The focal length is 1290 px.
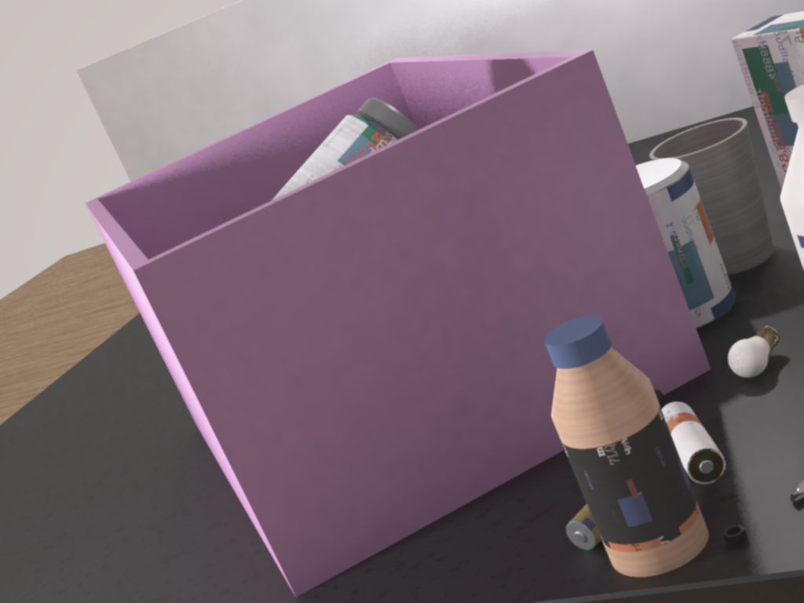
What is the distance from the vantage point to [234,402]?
2.436 ft

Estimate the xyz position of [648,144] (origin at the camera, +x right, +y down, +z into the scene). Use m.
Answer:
(0.272, -0.173, 1.423)

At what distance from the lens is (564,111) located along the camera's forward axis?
2.537ft

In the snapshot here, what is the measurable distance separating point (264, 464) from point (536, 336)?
18.2cm

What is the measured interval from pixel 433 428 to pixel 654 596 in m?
0.20

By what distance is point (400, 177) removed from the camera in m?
0.75

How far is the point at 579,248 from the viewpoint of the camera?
791 mm

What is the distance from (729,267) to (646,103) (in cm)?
50.7

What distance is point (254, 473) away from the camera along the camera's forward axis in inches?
29.65

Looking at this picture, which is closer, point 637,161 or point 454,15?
point 637,161

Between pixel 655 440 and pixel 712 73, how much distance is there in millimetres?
857

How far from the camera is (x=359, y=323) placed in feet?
2.48

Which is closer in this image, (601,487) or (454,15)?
(601,487)

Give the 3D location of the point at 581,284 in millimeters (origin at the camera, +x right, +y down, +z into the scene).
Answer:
(110, -10, 796)

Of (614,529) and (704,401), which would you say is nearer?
(614,529)

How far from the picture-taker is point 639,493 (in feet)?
2.06

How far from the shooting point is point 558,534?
28.22 inches
